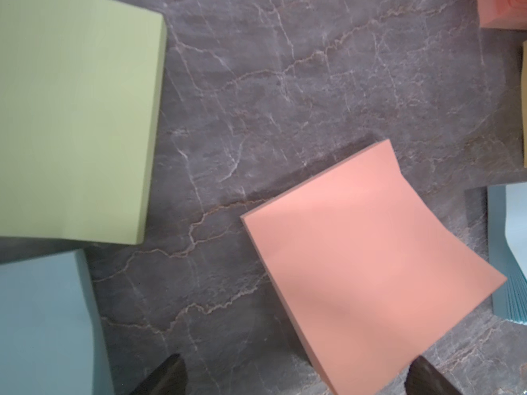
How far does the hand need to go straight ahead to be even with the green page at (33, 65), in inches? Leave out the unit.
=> 1.1
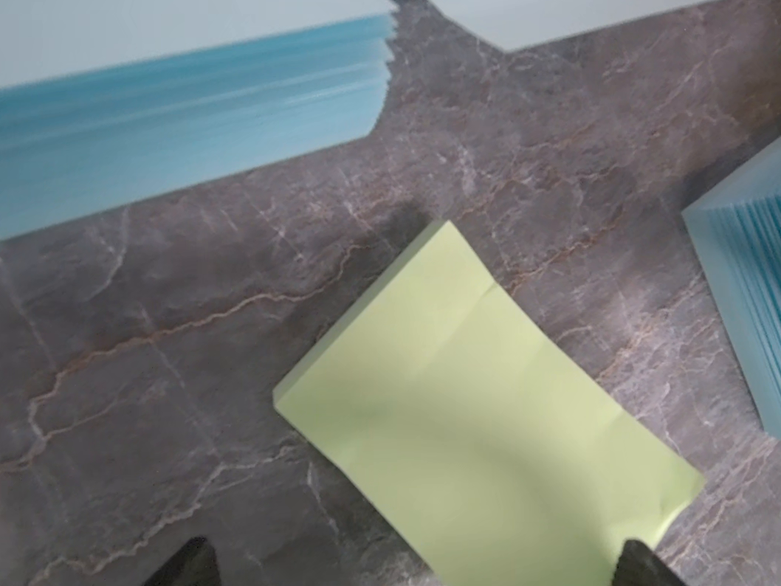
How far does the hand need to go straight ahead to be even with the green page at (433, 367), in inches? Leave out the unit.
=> 0.9
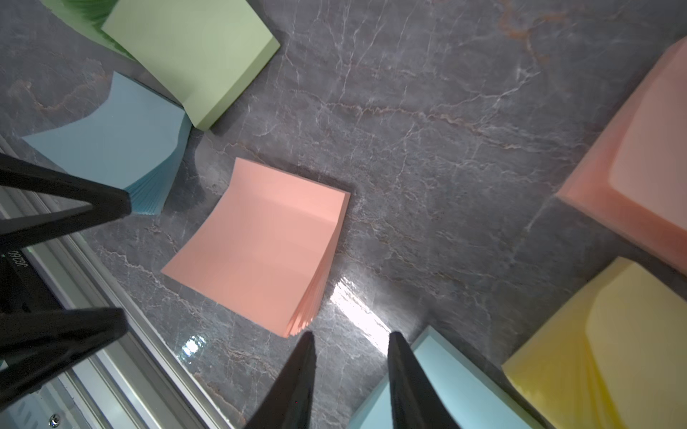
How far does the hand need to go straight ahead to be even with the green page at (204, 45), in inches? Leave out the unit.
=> 4.7
